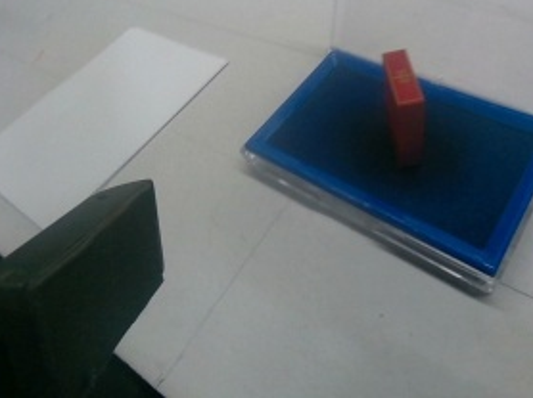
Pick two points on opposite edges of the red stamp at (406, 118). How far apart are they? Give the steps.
Real size ~ 5.2 cm
Opposite edges: (400, 49), (411, 166)
Size in pixels = sqrt((411 - 400)**2 + (166 - 49)**2) = 118 px
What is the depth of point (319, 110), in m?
0.224
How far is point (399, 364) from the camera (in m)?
0.163
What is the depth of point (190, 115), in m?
0.262
